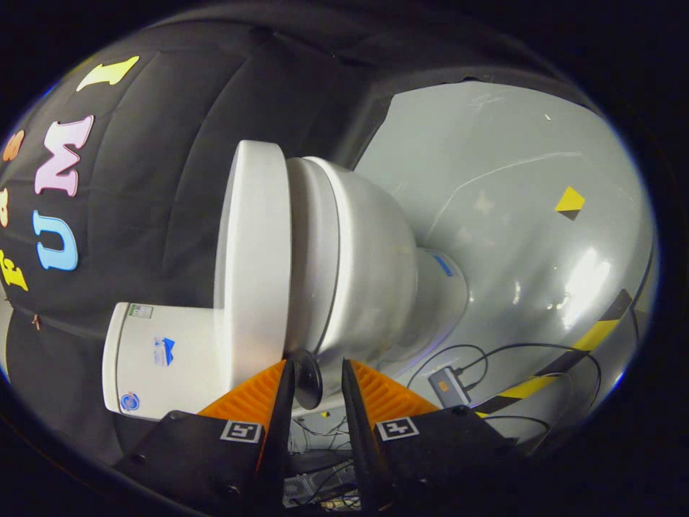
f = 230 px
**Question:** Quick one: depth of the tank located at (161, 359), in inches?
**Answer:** I'd estimate 12.0 inches.

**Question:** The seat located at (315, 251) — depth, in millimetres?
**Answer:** Close to 136 millimetres.

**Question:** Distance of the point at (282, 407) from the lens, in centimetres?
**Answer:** It's about 8.1 centimetres away.

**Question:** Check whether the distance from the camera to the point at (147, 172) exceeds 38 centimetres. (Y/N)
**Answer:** Y

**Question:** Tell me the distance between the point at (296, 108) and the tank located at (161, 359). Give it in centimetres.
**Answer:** Roughly 89.3 centimetres.

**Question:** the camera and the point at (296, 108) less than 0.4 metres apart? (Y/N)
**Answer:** N

